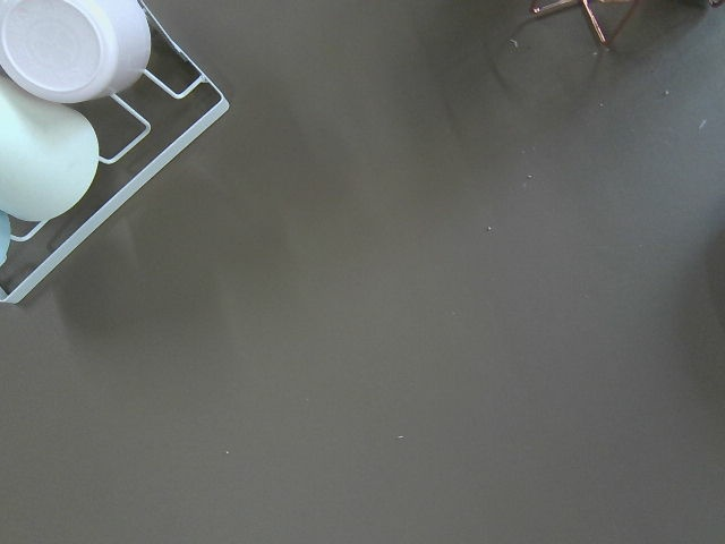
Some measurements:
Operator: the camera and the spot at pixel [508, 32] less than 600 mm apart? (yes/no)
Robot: Yes
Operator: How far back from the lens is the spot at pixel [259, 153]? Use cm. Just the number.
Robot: 40.7
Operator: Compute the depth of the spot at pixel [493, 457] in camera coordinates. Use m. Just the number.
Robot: 0.366
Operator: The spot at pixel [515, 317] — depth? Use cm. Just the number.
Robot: 37.8
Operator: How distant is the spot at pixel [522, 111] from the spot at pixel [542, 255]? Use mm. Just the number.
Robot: 110
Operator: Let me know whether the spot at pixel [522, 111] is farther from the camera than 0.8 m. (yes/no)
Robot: No
